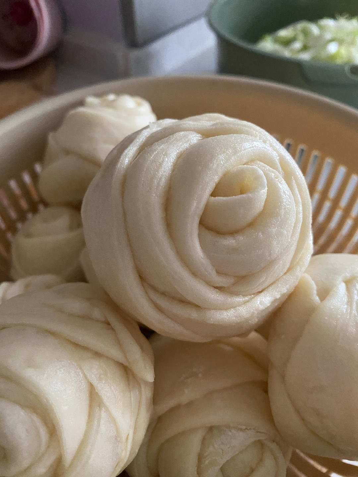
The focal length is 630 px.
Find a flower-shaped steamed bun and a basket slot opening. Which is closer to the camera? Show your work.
Flower-shaped steamed bun: at (198, 226), depth: about 21.2 cm
Basket slot opening: at (18, 194), depth: about 32.1 cm
Depths: 21.2 < 32.1
Answer: flower-shaped steamed bun
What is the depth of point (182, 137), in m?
0.219
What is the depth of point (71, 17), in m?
0.429
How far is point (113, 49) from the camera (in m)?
0.419
